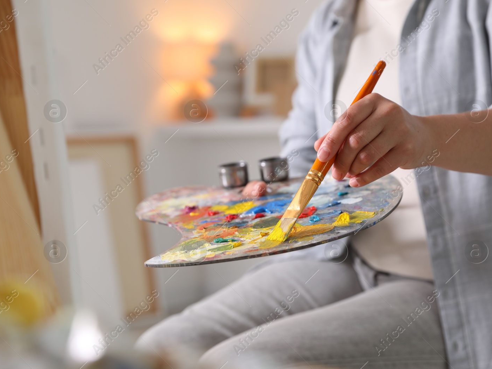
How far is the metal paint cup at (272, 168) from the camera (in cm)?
81.4
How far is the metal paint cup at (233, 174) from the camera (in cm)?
82.2
